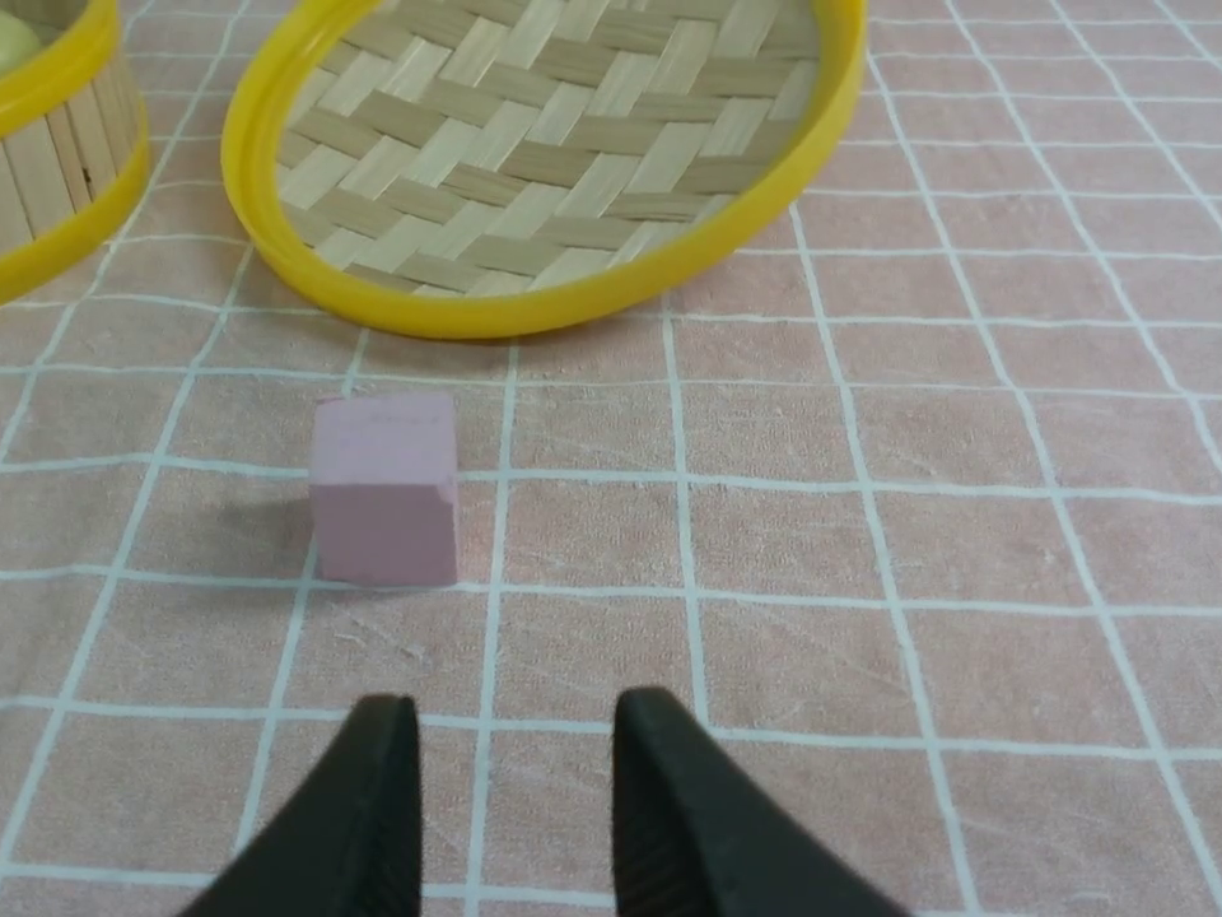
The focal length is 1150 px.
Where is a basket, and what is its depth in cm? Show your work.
Pixel: (523, 154)
Endpoints: (223, 169), (819, 169)
Size in pixels = 819 - 223 = 596 px
Physical size: about 21.0 cm
Distance from the camera = focal length * physical size / size in pixels = 1150 * 21.0 / 596 = 40.5 cm
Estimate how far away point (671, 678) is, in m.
0.27
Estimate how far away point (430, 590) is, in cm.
29.6
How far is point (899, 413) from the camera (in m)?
0.34
